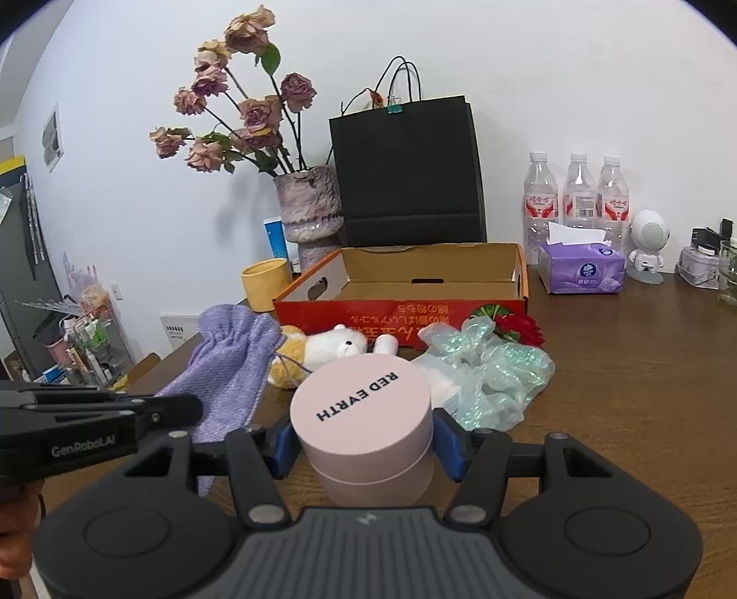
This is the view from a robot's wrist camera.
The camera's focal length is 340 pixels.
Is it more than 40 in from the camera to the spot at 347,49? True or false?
false

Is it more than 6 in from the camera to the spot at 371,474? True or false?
false

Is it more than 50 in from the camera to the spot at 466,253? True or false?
false

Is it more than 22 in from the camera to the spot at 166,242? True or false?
true

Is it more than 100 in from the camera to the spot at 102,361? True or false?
false

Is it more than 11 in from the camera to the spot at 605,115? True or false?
true

